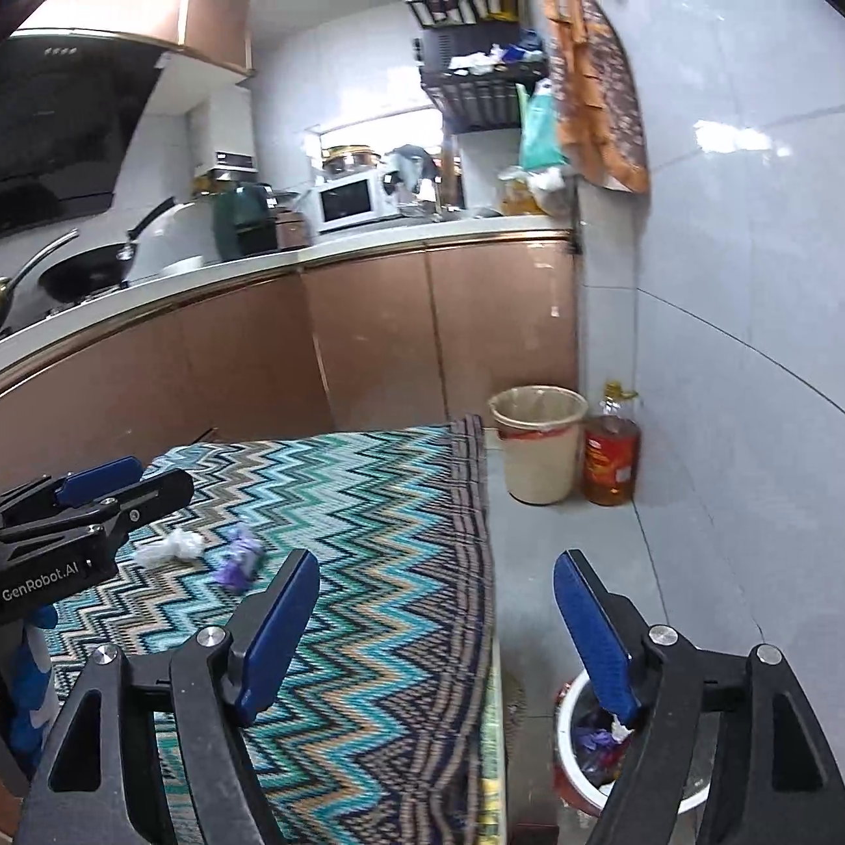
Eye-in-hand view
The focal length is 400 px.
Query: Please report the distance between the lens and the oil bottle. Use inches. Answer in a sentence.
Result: The oil bottle sits 39.7 in from the camera.
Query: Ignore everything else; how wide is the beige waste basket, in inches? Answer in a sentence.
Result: The beige waste basket has a width of 8.6 in.
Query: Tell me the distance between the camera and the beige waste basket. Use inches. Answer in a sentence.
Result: The beige waste basket appears at a camera distance of 40.2 in.
